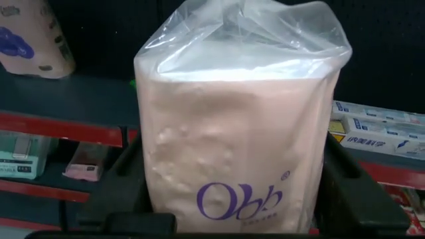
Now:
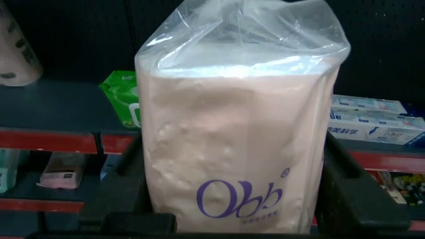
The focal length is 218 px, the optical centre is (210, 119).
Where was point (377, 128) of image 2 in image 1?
[407, 142]
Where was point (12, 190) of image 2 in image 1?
[40, 177]
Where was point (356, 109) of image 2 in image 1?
[385, 121]
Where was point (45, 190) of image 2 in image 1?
[69, 180]
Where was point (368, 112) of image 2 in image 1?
[397, 125]
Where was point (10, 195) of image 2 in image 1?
[38, 182]
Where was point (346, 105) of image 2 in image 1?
[374, 116]
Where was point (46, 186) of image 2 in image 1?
[70, 176]
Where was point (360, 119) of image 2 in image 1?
[388, 131]
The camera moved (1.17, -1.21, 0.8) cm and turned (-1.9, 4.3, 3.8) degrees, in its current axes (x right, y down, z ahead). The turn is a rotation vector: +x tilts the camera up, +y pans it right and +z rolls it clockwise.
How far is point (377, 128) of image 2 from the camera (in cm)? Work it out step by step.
Same point in image 1: (407, 142)
Lens distortion: small
With the camera's turn undone = (407, 142) rotated by (1.9, -4.3, -3.8) degrees = (380, 122)
Shift in y = 122 - 128 = -6 px, too small to triangulate
Depth by eye: about 41.7 cm
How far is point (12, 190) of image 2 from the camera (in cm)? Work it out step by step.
Same point in image 1: (40, 177)
Lens distortion: small
With the camera's turn undone = (40, 177) rotated by (1.9, -4.3, -3.8) degrees = (18, 185)
Shift in x = 18 - 12 = 6 px, too small to triangulate
Depth by eye: about 72.6 cm
